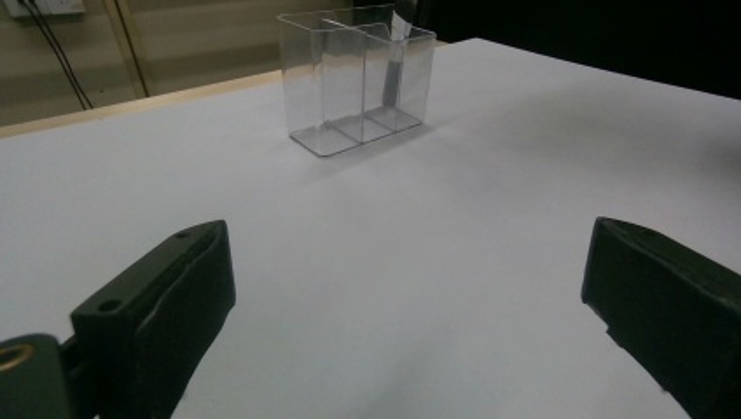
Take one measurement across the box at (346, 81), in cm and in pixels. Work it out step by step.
Physical size: about 13.4 cm
Edges: (283, 87), (431, 74)
Size in pixels = sqrt((431 - 283)^2 + (87 - 74)^2) = 149 px
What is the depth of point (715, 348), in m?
0.061
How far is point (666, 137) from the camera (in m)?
0.380
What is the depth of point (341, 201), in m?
0.272
